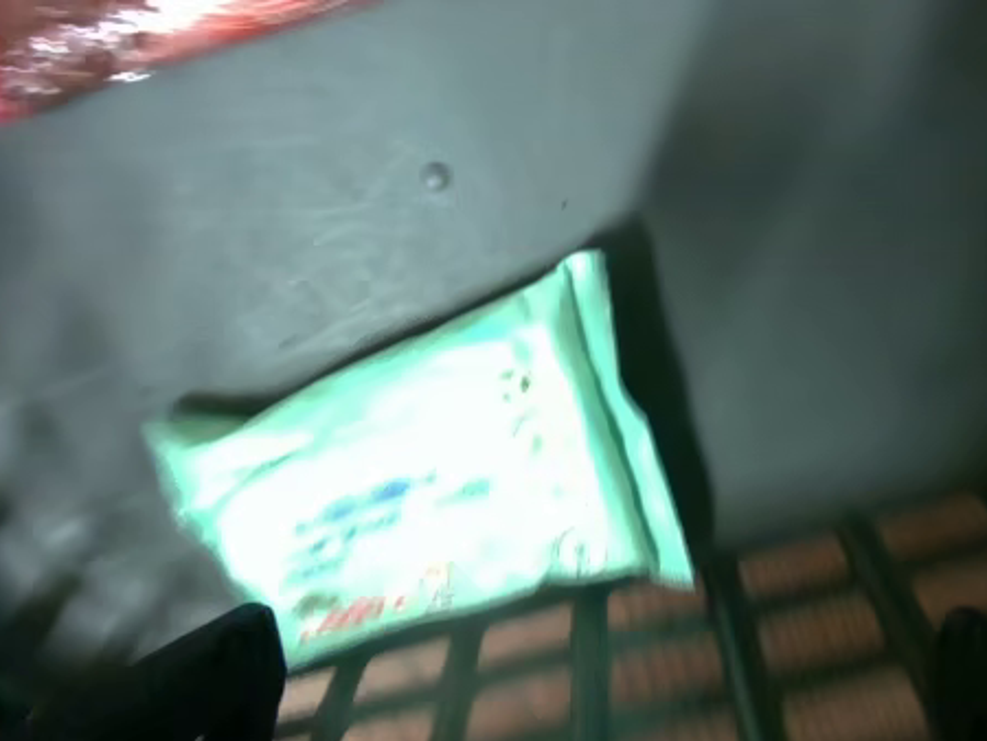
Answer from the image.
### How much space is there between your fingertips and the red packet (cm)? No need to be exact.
17

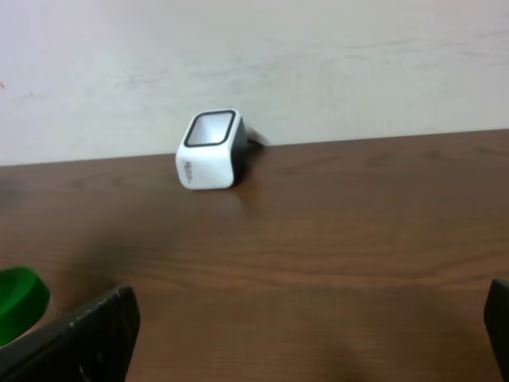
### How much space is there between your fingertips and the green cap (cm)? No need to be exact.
28

